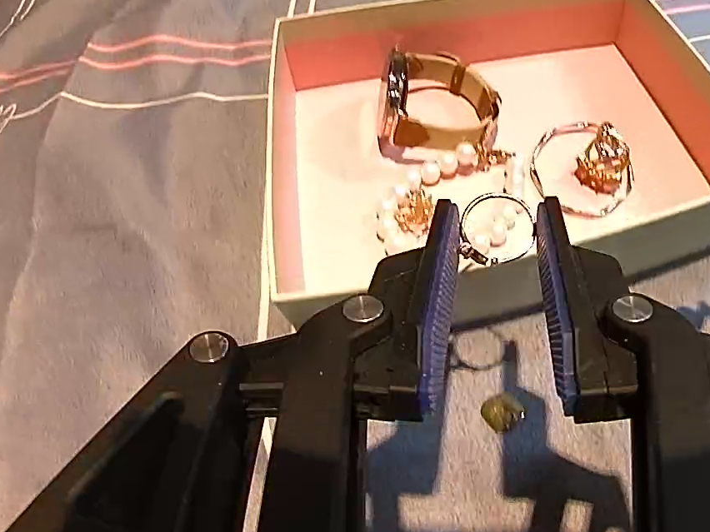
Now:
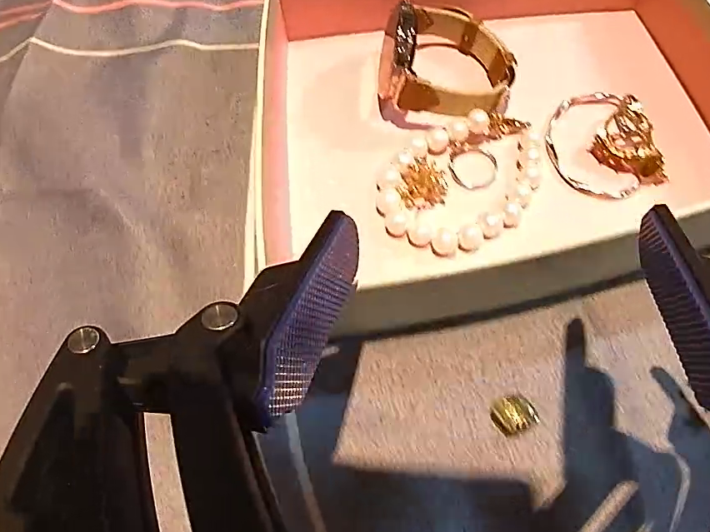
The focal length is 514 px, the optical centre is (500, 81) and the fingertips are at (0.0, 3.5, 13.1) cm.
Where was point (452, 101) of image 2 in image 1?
[441, 136]
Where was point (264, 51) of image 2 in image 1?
[273, 99]
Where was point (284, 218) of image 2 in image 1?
[295, 243]
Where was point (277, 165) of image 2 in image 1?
[287, 198]
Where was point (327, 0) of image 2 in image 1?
[329, 52]
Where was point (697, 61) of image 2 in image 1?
[671, 86]
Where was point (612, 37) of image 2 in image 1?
[593, 70]
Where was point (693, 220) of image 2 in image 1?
[655, 226]
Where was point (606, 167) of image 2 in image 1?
[587, 188]
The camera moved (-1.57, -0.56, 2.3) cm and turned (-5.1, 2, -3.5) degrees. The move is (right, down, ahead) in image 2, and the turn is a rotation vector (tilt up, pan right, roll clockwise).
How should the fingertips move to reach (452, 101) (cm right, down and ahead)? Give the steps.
Same point in image 1: (441, 136)
Lens distortion: small
Without the rotation = (441, 136) rotated by (5.1, -2, 3.5) degrees = (421, 86)
Parallax in x = 421 - 452 = -31 px
Pixels from centre = 421 - 500 = -79 px
Depth = (focal length · move right - pixels from centre · move ahead) / parallax = (514 · (-1.57) - (-79) · 2.3) / (-31) = (-806.98 - (-181.7)) / (-31) = -625.28 / (-31) = 20.2 cm
Right of the camera = (x - centre x) · depth / focal length = (452 - 500) · 20.2 / 514 = -1.9 cm
Down from the camera = (y - centre y) · depth / focal length = (101 - 81) · 20.2 / 514 = 0.8 cm
From the fingertips = (right, down, depth) - fingertips = (-1.9, 0.8, 20.2) - (0.0, 3.5, 13.1) = (-1.9, -2.7, 7.1) cm
Between the fingers? no
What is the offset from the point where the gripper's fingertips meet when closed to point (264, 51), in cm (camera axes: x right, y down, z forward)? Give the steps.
Same point in image 1: (273, 99)
Lens distortion: too large to triangulate
Depth ≈ 17.0 cm
Right of the camera ≈ -8.4 cm
Down from the camera ≈ -1.1 cm
From the fingertips = (right, down, depth) - fingertips = (-8.4, -1.1, 17.0) - (0.0, 3.5, 13.1) = (-8.4, -4.6, 3.9) cm
Between the fingers? no
